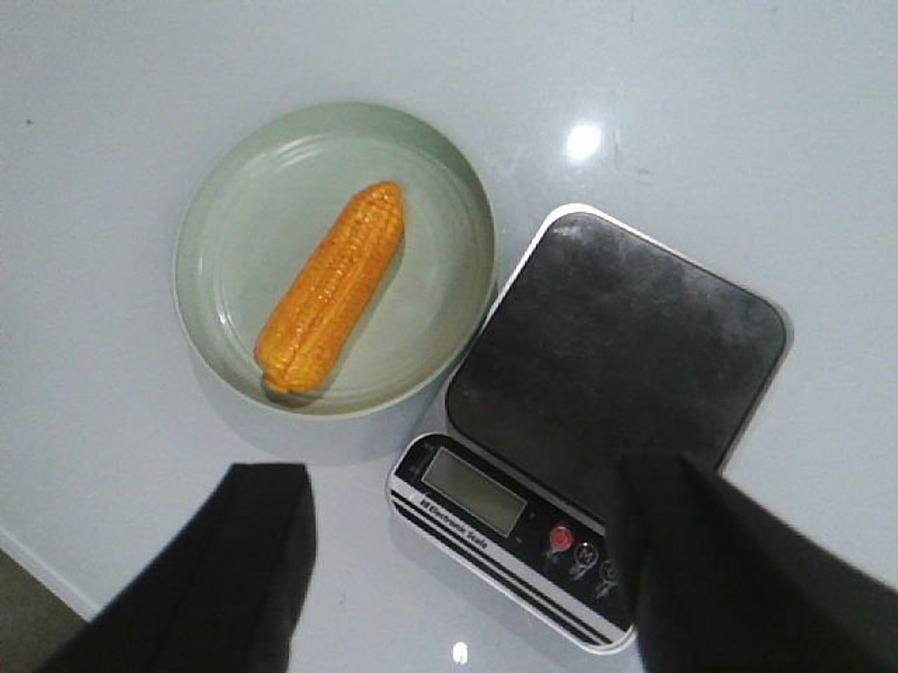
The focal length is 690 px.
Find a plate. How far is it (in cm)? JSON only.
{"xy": [272, 196], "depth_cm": 44.4}
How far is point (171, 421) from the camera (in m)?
0.423
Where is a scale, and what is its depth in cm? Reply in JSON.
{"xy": [612, 349], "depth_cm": 36.1}
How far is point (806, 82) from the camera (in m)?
0.425
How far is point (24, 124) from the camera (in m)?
0.493
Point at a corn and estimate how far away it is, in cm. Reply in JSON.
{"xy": [303, 335], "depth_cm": 37.9}
